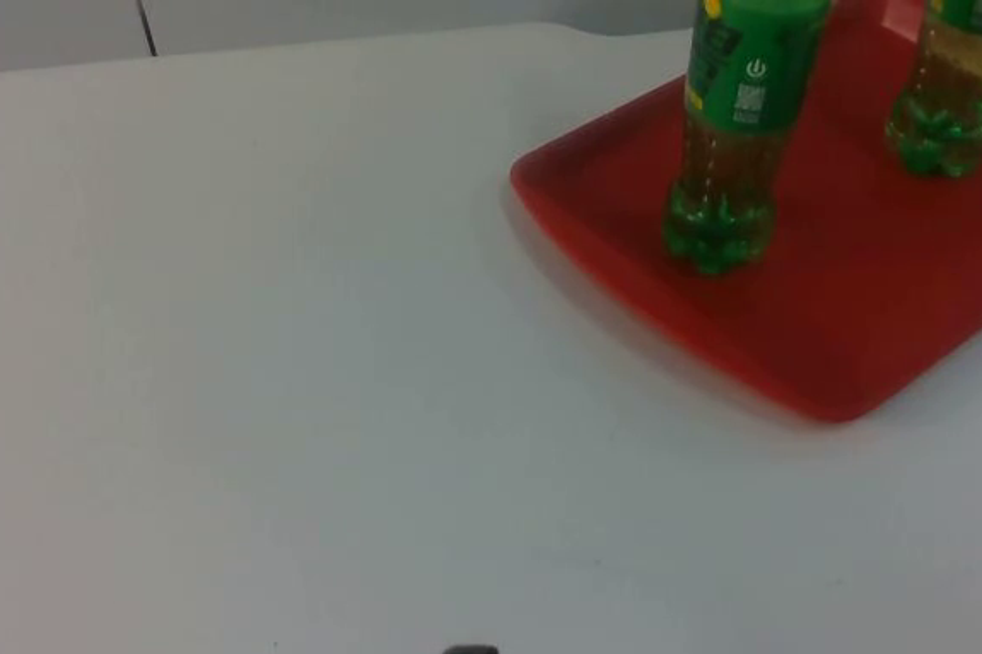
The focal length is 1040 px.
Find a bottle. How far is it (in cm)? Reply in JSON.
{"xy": [754, 46], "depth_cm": 46.5}
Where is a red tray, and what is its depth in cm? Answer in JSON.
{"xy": [887, 265], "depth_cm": 58.6}
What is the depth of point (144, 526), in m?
0.467
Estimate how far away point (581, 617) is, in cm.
44.3
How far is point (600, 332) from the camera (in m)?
0.551
